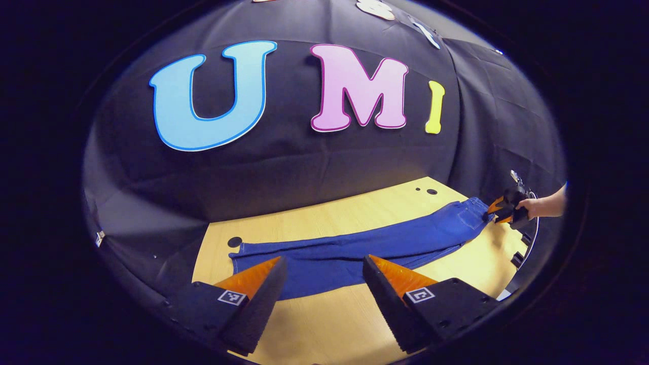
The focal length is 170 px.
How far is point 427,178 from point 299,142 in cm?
76.5

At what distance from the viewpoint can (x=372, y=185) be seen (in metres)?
0.640

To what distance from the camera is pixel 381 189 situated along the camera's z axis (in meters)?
0.702

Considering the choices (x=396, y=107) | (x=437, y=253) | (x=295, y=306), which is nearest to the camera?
(x=295, y=306)

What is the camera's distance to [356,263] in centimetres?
35.3

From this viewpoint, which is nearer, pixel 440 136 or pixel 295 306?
pixel 295 306

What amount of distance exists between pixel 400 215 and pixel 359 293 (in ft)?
1.134

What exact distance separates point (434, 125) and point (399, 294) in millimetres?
763

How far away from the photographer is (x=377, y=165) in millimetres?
572

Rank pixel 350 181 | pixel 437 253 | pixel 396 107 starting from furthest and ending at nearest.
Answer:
pixel 350 181 → pixel 396 107 → pixel 437 253

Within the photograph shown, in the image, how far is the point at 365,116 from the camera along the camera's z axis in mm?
423

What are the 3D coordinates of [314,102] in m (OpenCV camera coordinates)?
(-0.025, -0.232, 0.353)

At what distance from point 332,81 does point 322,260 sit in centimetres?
51.6

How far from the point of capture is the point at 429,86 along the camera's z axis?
428 millimetres

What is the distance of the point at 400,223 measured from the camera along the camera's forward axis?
1.553ft

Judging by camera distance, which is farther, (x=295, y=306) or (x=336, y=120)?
(x=336, y=120)

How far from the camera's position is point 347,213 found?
1.829 feet

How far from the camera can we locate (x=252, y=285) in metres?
0.086

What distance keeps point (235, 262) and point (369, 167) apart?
557 mm

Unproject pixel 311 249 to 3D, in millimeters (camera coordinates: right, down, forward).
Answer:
(-35, 195, 406)

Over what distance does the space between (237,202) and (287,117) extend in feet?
1.080

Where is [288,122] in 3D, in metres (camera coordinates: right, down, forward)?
(-0.086, -0.174, 0.364)

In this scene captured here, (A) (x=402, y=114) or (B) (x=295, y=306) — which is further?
(A) (x=402, y=114)
